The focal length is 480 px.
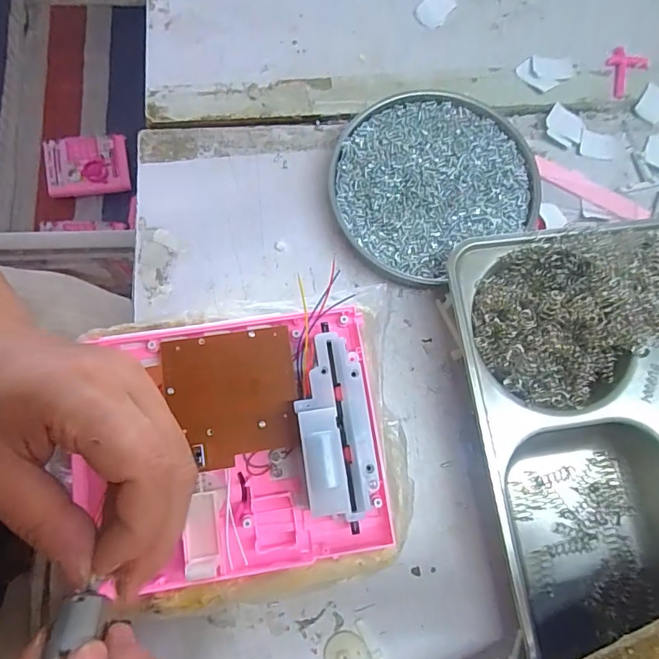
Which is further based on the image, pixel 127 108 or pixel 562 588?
pixel 127 108

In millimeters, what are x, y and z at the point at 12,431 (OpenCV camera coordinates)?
(-113, 36, 172)

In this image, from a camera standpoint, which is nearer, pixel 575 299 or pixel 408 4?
pixel 575 299

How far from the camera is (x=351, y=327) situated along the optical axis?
0.933 feet

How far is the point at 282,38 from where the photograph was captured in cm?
35.8

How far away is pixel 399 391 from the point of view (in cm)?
31.1

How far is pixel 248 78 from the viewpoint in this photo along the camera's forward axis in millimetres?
349

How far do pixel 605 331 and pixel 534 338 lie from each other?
0.137ft

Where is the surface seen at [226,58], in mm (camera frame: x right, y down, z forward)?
(-75, -197, 351)

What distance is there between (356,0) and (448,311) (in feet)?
0.818

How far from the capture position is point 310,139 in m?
0.350

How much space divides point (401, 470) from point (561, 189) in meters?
0.230

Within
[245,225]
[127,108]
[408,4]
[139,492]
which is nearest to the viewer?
[139,492]

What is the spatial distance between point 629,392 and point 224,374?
23.0 centimetres

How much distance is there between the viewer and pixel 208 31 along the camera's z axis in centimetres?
35.9

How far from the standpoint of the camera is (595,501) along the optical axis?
293 mm

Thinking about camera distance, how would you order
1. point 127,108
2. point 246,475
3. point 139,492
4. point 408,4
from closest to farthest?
point 139,492 → point 246,475 → point 408,4 → point 127,108

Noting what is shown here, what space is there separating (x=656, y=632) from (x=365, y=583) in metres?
0.146

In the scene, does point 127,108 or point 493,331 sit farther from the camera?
point 127,108

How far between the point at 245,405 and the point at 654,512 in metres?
0.251

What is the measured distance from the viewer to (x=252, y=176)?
0.341 meters

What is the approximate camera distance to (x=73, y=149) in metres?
1.023

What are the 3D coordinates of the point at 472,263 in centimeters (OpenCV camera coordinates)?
(8.5, -4.0, 28.8)
